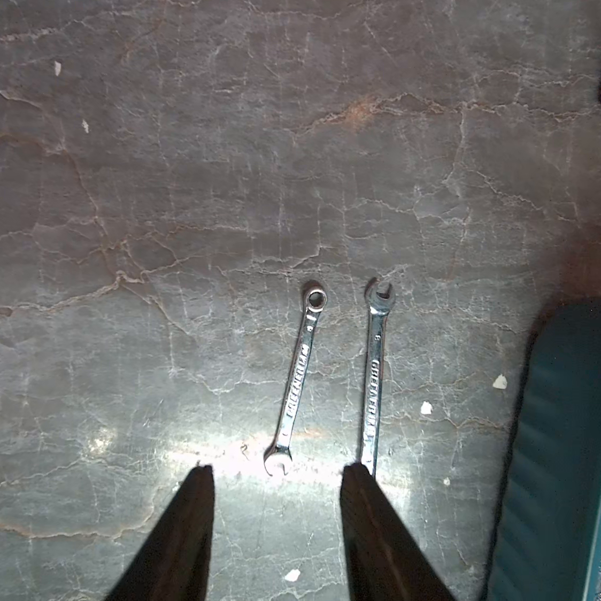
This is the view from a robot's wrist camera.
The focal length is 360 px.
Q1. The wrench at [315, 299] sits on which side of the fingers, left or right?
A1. right

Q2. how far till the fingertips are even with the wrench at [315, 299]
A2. 11.2 centimeters

